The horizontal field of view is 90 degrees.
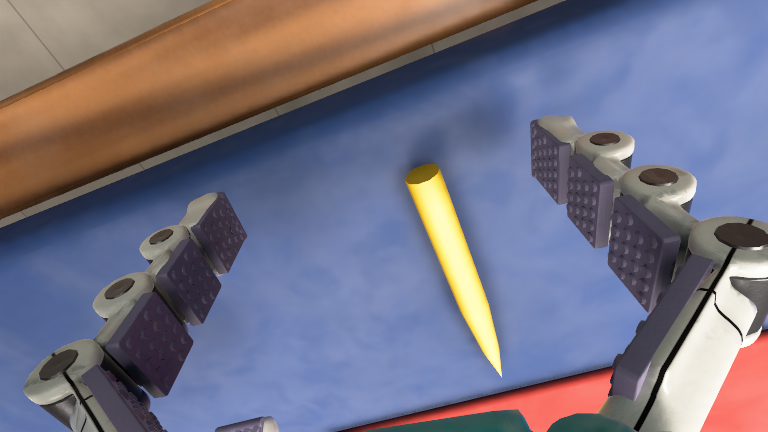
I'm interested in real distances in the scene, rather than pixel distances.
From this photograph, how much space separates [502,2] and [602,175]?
135mm

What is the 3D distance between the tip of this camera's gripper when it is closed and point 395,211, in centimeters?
4.1

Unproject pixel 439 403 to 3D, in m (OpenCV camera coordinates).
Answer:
(0.040, 0.135, 0.278)

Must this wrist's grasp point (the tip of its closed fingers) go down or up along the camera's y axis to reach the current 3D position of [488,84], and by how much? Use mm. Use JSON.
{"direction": "up", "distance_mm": 41}

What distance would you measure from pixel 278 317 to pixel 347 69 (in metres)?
0.15

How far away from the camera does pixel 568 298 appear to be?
224 millimetres

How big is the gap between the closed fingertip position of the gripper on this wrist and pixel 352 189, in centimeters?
3.4

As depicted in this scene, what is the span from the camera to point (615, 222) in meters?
0.09

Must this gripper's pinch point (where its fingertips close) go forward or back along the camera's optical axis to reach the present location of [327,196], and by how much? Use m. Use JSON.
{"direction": "forward", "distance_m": 0.033}

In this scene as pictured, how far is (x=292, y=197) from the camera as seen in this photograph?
18.2 cm

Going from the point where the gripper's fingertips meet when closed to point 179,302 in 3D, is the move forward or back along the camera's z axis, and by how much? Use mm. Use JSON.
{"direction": "back", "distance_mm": 34}

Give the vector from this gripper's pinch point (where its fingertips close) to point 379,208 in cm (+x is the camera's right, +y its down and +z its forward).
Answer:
(0.0, 0.9, 3.8)

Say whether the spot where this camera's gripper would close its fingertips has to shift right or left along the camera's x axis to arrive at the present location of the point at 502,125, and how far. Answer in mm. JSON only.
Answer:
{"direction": "right", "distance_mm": 53}

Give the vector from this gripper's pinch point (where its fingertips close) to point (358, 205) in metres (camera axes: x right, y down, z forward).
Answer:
(-0.010, 0.008, 0.036)

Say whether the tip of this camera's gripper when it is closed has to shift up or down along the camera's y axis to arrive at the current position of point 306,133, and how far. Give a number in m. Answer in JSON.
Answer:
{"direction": "up", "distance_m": 0.024}

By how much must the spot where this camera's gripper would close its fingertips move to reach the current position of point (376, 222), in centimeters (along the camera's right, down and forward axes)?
(-0.1, 1.6, 4.2)

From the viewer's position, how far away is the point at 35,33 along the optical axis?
2.744ft

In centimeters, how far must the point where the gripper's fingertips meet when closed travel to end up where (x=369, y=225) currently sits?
4.7

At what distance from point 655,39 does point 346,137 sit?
0.13 m

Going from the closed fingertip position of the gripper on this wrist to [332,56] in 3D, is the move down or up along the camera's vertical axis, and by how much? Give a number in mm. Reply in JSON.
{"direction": "up", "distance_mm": 72}
